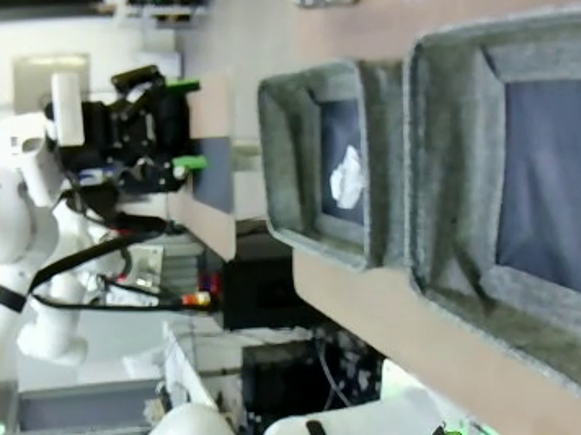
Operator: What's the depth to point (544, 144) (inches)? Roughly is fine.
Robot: 17 in
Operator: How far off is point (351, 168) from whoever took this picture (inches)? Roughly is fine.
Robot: 28 in
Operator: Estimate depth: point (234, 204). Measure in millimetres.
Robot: 1868 mm
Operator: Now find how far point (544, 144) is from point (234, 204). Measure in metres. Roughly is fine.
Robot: 1.48 m
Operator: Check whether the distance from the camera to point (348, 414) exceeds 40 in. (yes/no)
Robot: no
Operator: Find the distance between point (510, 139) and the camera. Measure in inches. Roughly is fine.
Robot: 19 in
